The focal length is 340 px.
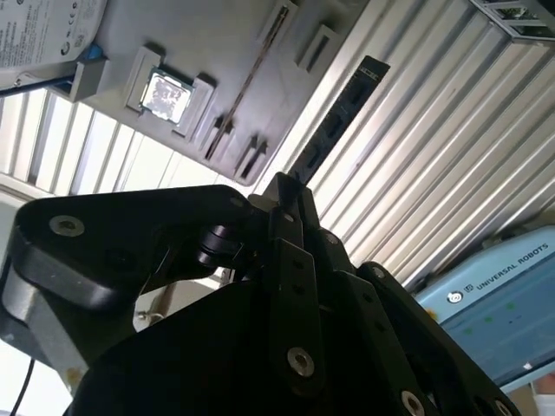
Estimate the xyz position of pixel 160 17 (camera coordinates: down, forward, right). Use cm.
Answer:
(-14.8, 26.6, -9.1)

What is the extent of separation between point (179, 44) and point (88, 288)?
0.259 meters

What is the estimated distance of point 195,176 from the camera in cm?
34.2

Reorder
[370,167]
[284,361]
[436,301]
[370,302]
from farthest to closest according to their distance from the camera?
[436,301] > [370,167] > [370,302] > [284,361]

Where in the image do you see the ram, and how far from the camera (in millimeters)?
(338,117), 137 millimeters

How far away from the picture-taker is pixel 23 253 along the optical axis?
0.216 ft

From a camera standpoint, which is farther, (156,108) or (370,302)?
(156,108)

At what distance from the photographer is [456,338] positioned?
41.2 cm

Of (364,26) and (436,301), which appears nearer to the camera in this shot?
(364,26)

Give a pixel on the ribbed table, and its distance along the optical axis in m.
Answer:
(434, 130), 0.316 m

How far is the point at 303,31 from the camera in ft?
0.883

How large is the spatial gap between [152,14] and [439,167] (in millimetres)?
288

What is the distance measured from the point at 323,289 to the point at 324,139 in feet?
0.218

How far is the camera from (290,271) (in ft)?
0.282

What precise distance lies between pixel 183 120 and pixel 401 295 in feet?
0.814

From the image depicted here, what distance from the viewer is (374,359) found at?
70 mm

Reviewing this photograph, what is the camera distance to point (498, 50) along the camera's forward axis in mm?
283

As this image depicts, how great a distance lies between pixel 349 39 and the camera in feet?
0.917

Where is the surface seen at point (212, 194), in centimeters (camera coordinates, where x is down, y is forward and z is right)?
(-0.4, 11.0, -2.1)
